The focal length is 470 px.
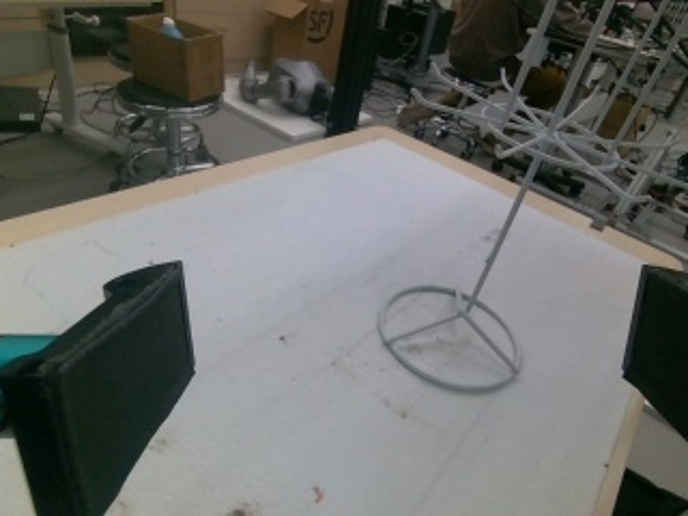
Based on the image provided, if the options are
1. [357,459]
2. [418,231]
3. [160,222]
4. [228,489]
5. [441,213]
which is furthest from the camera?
[441,213]

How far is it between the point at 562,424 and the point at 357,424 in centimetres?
17.3

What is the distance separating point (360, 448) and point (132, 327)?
11.40 inches

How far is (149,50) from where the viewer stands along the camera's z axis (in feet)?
4.620

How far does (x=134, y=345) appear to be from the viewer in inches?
2.70

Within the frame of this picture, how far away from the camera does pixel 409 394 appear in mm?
373

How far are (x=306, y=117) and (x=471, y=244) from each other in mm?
2185

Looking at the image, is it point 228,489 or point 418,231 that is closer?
point 228,489

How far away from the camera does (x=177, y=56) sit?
1.364 metres

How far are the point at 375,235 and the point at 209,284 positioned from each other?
0.213 m

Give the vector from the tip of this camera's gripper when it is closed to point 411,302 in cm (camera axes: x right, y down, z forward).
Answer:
(5.5, 3.7, 35.9)

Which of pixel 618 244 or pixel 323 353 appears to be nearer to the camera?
pixel 323 353

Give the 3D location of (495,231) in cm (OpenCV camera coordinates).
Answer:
(20.9, -3.7, 63.4)

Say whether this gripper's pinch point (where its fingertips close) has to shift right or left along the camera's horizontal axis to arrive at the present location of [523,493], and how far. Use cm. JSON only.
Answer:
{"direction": "right", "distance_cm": 11.2}

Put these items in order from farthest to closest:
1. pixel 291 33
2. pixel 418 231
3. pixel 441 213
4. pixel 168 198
pixel 291 33
pixel 441 213
pixel 418 231
pixel 168 198

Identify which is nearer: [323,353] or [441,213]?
[323,353]

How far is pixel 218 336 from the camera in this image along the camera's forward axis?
1.279ft

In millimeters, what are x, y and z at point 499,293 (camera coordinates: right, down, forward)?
(174, 39, 514)

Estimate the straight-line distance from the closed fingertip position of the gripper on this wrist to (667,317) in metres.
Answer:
0.055

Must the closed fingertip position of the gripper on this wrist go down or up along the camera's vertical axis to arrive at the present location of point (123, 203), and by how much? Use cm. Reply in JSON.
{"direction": "up", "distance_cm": 6.8}

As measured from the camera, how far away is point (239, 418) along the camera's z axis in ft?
1.081

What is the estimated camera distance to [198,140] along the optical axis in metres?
1.954

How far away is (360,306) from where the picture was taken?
1.485 feet

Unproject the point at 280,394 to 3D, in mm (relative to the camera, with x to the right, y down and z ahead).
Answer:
(-47, 102, 352)

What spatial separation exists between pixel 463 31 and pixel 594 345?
8.159 ft

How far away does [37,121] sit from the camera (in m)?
1.953

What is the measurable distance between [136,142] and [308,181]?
136.3cm
